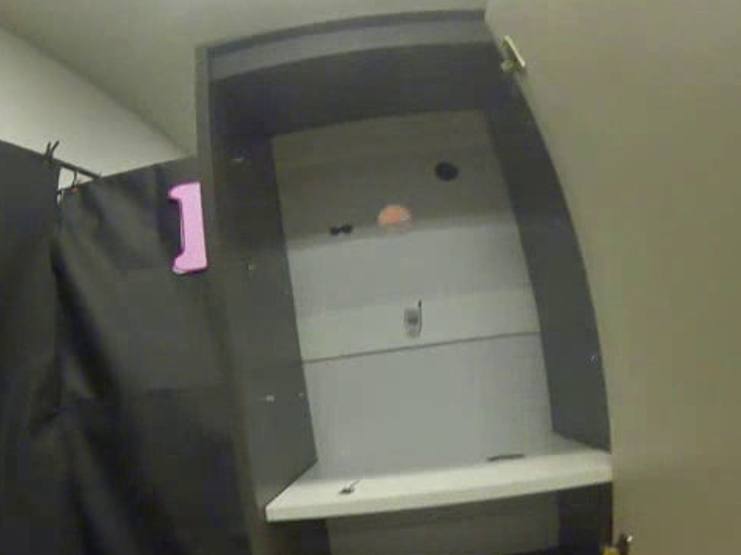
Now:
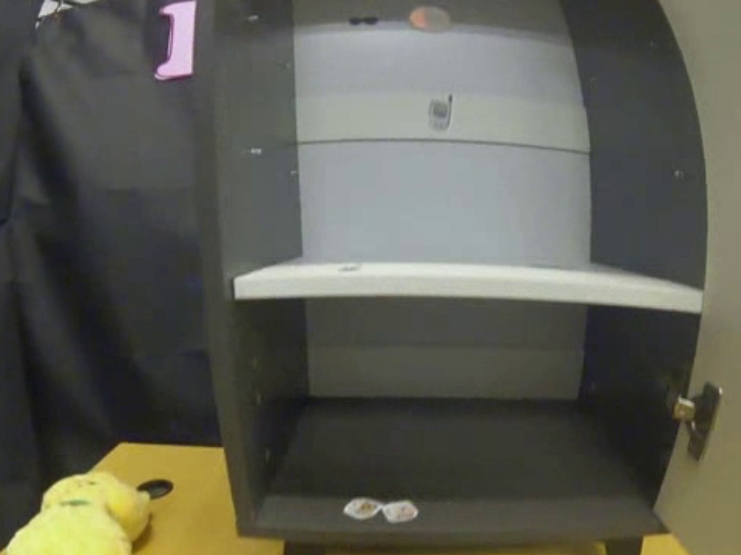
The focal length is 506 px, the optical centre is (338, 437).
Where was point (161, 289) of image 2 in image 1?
[201, 478]
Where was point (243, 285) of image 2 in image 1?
[271, 511]
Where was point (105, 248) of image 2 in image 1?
[150, 443]
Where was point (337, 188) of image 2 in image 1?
[336, 399]
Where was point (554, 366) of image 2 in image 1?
[534, 522]
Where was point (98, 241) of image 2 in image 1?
[142, 436]
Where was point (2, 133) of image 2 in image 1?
[46, 328]
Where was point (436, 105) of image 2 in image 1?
[408, 313]
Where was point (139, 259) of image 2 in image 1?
[180, 453]
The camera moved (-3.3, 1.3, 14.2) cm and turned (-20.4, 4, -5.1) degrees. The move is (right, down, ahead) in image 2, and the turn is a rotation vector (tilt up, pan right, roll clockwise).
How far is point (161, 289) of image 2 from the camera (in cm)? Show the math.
In image 1: (201, 478)
Lens distortion: too large to triangulate
Estimated depth ≈ 83.0 cm
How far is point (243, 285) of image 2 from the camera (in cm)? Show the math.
In image 1: (271, 511)
Lens distortion: too large to triangulate
Estimated depth ≈ 32.8 cm
